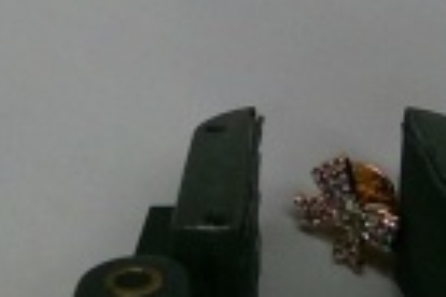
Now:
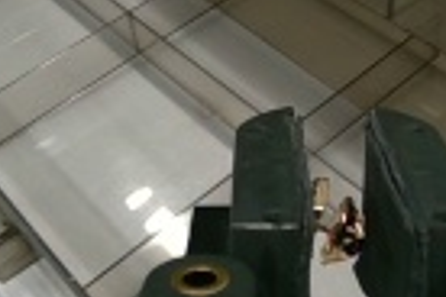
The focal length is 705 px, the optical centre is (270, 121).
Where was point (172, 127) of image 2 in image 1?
out of view
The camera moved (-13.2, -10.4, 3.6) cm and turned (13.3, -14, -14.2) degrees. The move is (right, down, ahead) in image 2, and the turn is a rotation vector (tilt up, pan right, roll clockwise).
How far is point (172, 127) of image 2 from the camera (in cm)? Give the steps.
Match in image 1: out of view, so can't triangulate
Depth by eye ≈ 21.2 cm
